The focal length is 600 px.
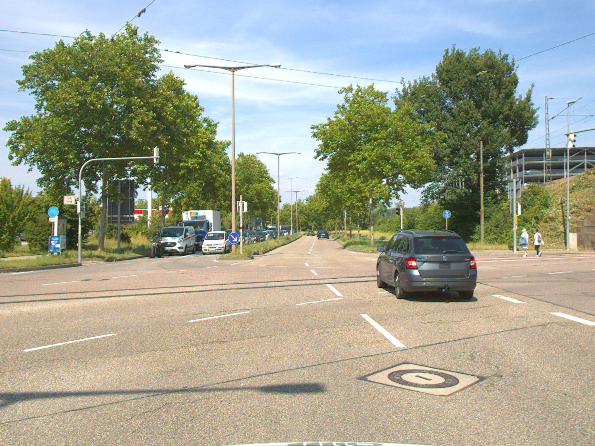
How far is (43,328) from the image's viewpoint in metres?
9.24

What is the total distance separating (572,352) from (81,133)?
33.2 m

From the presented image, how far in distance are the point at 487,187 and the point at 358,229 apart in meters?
16.8

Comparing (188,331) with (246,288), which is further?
(246,288)

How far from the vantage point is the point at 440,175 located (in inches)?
2073

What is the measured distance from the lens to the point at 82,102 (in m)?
33.8

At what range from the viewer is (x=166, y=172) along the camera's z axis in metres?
51.3

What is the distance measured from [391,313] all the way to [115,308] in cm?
523

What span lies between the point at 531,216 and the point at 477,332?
137 ft

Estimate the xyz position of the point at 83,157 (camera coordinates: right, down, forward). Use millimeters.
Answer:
(-13283, -3876, 37348)

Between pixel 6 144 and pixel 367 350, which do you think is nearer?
pixel 367 350

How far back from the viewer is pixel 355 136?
165ft

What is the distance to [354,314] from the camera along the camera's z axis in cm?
1057

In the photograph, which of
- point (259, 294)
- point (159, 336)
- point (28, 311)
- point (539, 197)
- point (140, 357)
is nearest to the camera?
point (140, 357)

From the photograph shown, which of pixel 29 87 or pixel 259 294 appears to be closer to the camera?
pixel 259 294

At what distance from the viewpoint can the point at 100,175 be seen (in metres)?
42.1

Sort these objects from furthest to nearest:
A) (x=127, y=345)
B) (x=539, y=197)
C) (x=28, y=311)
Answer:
(x=539, y=197) > (x=28, y=311) > (x=127, y=345)

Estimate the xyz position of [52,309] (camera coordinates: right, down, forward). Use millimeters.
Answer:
(-4662, 1577, 11499)

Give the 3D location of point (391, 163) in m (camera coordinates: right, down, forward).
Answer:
(7.02, -4.27, 44.99)

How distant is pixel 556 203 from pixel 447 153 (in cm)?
969

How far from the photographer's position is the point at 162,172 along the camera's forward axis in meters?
51.7

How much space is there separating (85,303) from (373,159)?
35718 millimetres

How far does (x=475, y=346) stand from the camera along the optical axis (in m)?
7.74
